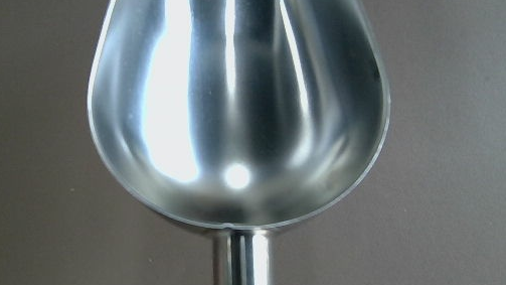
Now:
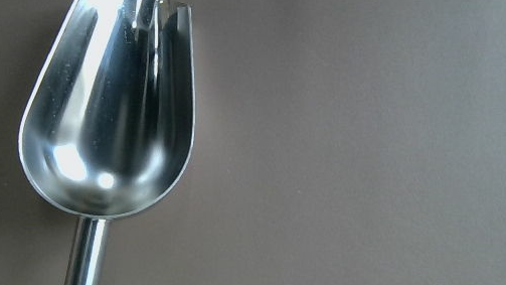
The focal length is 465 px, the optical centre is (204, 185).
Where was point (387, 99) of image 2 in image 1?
out of view
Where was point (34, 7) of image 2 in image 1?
hidden
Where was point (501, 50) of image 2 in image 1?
out of view
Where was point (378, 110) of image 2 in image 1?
out of view
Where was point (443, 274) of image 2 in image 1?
out of view
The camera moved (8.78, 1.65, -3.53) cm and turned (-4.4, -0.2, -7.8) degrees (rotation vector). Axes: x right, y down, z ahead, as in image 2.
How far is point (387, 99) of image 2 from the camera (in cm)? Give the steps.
In image 1: out of view, so can't triangulate
Estimated depth ≈ 28.8 cm
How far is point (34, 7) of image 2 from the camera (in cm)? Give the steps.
In image 1: hidden, so can't triangulate
Estimated depth ≈ 29.8 cm
